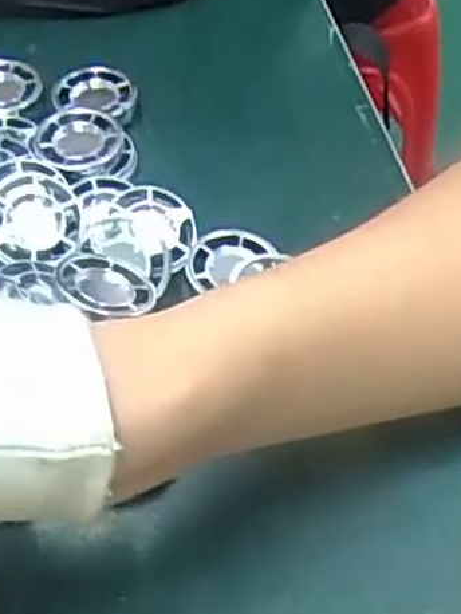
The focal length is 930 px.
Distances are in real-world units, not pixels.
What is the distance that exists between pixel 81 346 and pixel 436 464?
0.521 ft

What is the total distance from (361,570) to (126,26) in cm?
33.0

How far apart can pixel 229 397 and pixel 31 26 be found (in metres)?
0.334

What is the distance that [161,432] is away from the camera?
23.2 centimetres

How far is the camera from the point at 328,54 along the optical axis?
0.473 m

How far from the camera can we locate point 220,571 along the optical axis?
30.6 cm

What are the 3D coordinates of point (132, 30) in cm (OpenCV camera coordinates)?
(-5.3, -14.6, 50.6)

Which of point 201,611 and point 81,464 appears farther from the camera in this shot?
point 201,611

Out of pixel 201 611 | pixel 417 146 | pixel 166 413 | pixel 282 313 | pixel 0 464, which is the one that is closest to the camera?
pixel 0 464

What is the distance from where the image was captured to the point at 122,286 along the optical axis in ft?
1.170

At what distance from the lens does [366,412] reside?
29.6 centimetres

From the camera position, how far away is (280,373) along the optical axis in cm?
25.6

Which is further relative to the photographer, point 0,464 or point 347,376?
point 347,376

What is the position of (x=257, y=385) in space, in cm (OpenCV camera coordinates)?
(0.7, 2.2, 25.2)

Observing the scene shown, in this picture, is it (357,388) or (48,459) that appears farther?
(357,388)

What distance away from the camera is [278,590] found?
0.990 feet

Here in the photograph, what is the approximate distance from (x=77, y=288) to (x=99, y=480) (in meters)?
0.141

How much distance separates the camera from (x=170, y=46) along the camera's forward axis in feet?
1.612

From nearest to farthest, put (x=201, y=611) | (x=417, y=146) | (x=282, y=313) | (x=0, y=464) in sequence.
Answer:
1. (x=0, y=464)
2. (x=282, y=313)
3. (x=201, y=611)
4. (x=417, y=146)

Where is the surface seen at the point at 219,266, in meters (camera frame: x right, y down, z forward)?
(-0.005, -0.016, 0.381)

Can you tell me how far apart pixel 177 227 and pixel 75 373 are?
0.568 ft

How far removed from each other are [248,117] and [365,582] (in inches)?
9.15

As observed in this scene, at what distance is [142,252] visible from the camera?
1.261ft
